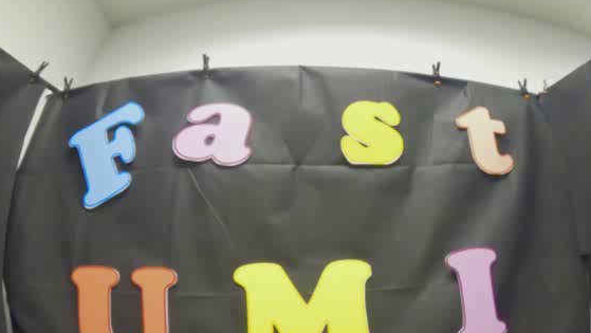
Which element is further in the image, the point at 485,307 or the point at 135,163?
the point at 135,163

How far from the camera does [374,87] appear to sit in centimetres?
112.6

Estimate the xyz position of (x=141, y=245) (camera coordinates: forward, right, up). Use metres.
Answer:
(0.834, -0.427, -0.217)

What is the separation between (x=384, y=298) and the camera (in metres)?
0.767

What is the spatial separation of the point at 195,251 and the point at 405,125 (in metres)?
0.758

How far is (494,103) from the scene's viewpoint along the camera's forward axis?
112.1 cm

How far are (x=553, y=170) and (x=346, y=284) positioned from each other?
87.0 cm

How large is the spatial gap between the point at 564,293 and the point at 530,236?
244 millimetres

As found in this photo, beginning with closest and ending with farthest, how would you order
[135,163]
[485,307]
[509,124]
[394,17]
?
[485,307]
[135,163]
[509,124]
[394,17]

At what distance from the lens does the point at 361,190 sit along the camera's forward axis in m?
0.923

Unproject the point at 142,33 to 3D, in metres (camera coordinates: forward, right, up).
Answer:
(1.744, -0.950, 0.971)

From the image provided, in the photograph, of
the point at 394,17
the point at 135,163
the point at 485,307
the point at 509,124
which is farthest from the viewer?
the point at 394,17

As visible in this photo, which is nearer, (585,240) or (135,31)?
(585,240)

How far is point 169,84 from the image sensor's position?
3.653 ft

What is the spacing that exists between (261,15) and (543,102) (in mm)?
1459

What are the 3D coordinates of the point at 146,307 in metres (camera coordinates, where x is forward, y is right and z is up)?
(0.744, -0.402, -0.379)

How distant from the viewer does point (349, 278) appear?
2.630ft

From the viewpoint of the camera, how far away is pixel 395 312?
0.745 metres

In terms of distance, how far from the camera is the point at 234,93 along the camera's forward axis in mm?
1093

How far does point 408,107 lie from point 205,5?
150.0 cm

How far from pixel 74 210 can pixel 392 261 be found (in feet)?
3.124

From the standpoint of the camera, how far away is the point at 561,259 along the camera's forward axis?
2.576 feet

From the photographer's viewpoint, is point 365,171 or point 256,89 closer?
point 365,171
